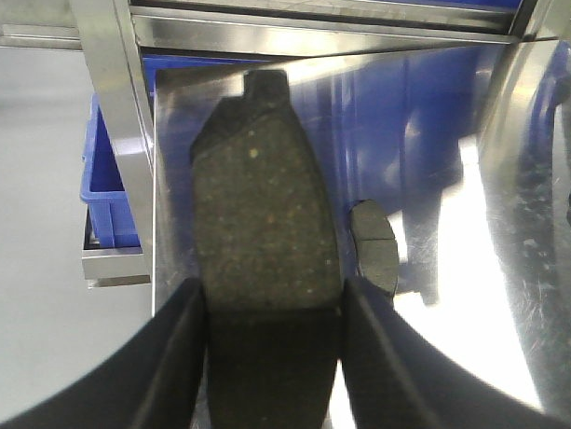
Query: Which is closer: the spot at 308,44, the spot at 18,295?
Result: the spot at 308,44
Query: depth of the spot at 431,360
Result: 8.1 centimeters
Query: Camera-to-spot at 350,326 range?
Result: 10.6 centimeters
